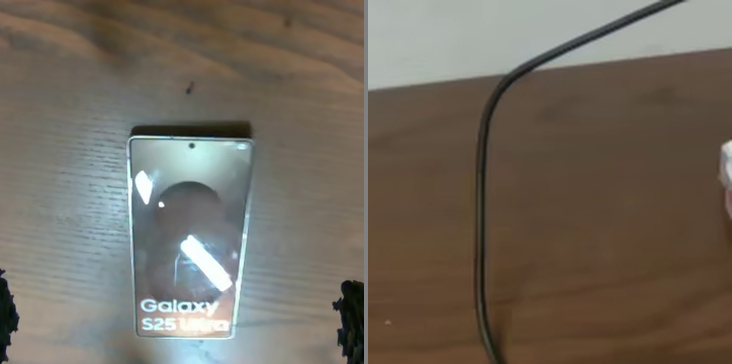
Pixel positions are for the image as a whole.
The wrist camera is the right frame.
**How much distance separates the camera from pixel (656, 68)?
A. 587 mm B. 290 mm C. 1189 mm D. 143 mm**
A

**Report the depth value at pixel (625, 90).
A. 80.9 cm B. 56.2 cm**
B

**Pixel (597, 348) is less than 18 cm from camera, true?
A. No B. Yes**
A

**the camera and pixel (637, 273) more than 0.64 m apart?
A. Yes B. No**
B

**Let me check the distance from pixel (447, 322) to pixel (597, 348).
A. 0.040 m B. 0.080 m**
B

